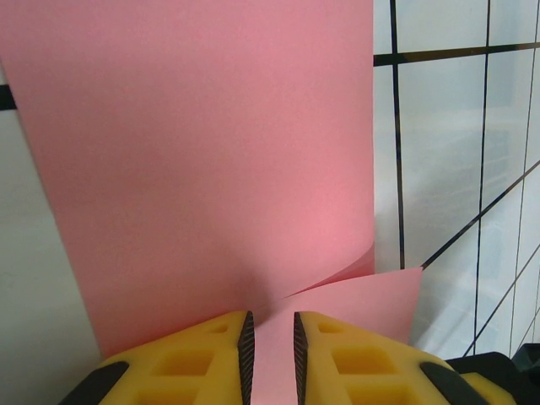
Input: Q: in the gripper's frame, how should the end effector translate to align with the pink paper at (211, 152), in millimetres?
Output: Aiming the tool tip at the pink paper without moving forward requires 15mm left and 48mm up.
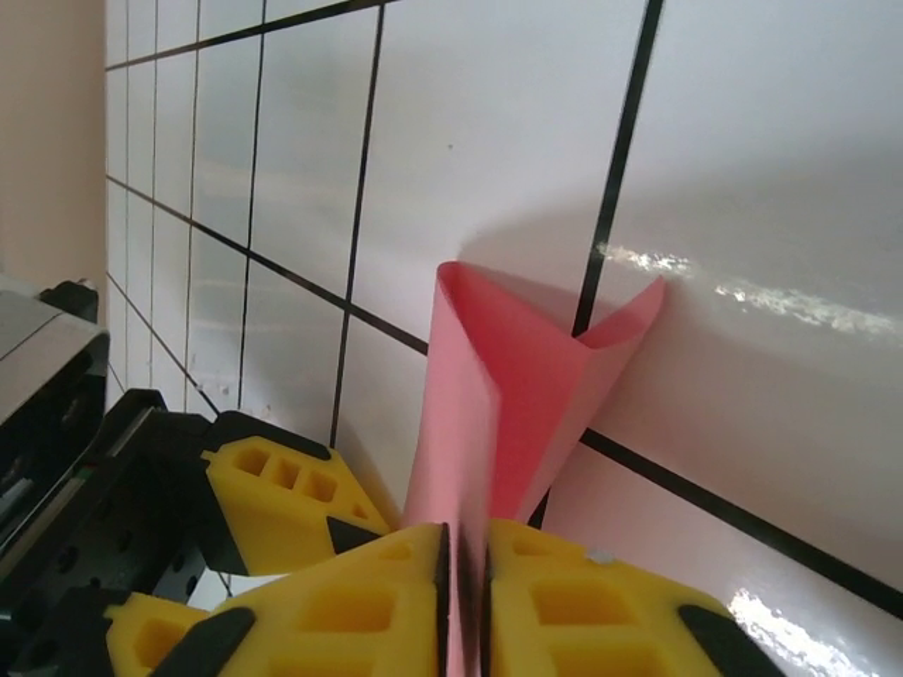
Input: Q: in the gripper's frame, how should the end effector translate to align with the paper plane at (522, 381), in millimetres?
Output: Aiming the tool tip at the paper plane at (522, 381) without moving forward requires 14mm right and 7mm up.
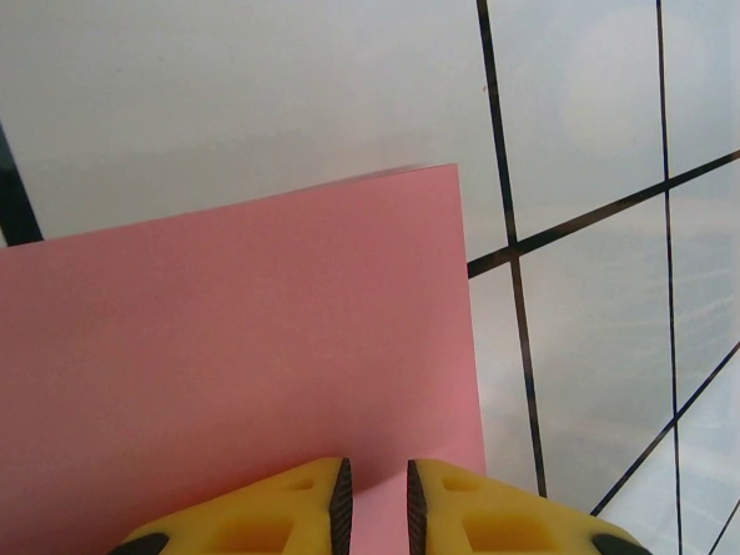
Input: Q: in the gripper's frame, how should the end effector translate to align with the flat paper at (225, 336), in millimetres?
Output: Aiming the tool tip at the flat paper at (225, 336) without moving forward requires 25mm left and 33mm up.
